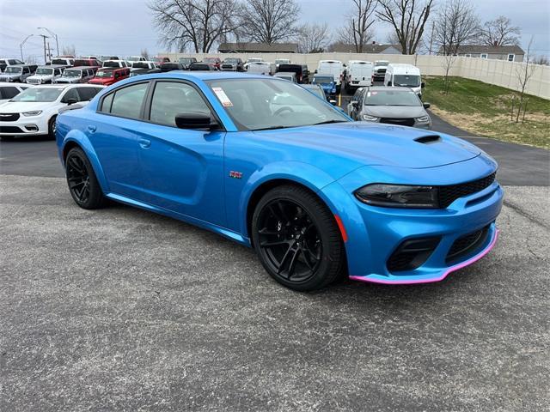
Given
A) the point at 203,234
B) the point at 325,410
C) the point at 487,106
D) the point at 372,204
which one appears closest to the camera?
the point at 325,410

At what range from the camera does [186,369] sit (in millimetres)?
2467

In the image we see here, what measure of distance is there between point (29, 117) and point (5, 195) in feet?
24.6

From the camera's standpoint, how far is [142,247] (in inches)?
167

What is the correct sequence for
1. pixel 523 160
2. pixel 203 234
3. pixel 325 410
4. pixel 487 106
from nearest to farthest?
pixel 325 410 → pixel 203 234 → pixel 523 160 → pixel 487 106

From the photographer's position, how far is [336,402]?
7.25ft

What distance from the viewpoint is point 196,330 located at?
9.31 ft

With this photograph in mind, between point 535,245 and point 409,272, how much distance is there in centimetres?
215

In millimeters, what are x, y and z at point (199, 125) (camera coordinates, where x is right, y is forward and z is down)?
(-596, 3607, -637)

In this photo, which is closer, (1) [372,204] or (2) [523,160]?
(1) [372,204]

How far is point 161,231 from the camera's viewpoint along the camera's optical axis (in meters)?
4.68

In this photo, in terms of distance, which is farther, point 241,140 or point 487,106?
point 487,106

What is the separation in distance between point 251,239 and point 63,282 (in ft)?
4.89

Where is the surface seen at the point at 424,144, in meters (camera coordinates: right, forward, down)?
(1.11, 3.38, -0.46)

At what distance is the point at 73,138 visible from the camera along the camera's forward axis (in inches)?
206

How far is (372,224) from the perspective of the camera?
9.16 feet

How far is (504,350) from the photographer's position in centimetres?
262

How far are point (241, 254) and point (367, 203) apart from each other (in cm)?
158

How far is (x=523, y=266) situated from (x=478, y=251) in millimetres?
859

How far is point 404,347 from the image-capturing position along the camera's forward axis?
2.66 metres

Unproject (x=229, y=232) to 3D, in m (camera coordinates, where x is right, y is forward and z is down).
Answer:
(-0.38, 3.75, 0.22)

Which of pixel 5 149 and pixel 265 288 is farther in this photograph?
pixel 5 149

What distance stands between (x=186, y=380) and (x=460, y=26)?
7289 centimetres
